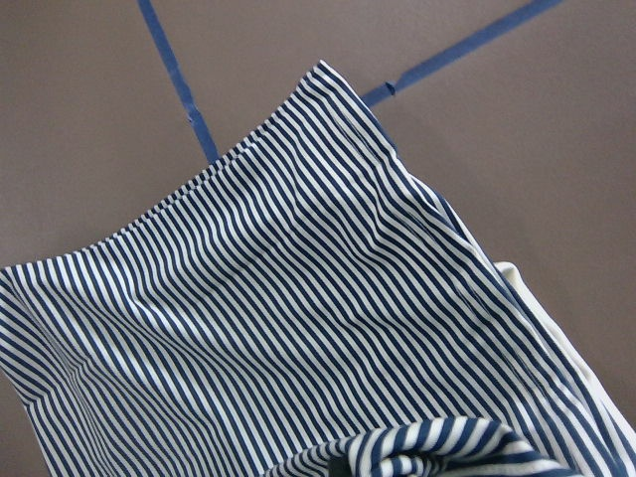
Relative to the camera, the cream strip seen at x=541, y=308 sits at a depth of twenty-five centimetres.
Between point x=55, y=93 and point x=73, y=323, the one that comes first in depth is point x=73, y=323.
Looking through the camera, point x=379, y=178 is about twenty-seven centimetres away.
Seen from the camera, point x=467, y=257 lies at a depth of twenty-five centimetres.
